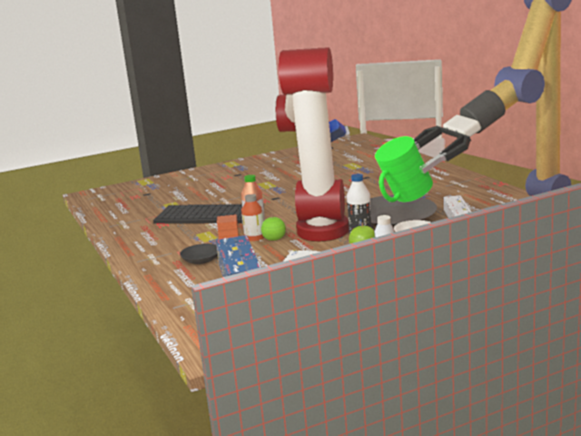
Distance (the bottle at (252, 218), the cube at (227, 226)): 0.08 meters
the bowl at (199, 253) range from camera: 2.01 meters
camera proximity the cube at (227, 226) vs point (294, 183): The cube at (227, 226)
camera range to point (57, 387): 2.88 meters
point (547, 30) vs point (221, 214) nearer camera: Point (547, 30)
